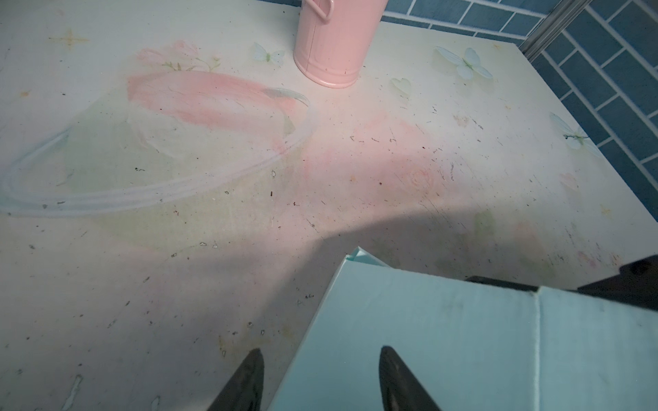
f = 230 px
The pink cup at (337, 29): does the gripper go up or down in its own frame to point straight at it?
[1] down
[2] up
[2] up
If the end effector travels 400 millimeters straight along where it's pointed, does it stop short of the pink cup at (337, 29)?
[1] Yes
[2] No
[2] No
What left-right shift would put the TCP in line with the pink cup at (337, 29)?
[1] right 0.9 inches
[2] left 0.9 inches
[1] right 0.9 inches
